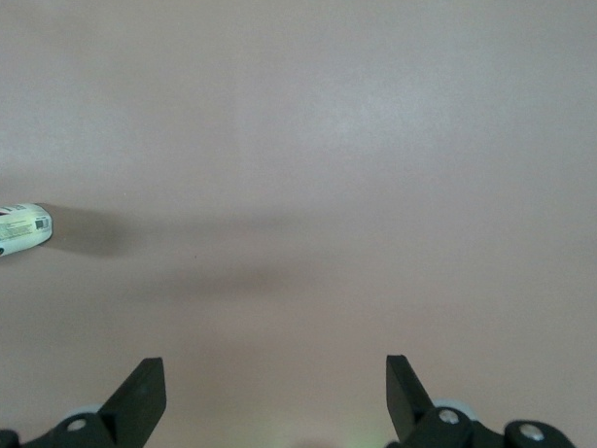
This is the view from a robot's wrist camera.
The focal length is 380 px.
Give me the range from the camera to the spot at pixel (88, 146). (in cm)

61.8 centimetres.

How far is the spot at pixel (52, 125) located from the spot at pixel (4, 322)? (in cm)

37.0 centimetres.

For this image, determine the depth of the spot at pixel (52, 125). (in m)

0.614 metres.

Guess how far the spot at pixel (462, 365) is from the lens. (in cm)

65.6 centimetres.

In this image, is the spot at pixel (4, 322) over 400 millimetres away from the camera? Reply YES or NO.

YES.

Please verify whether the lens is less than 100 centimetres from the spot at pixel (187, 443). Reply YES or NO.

YES.

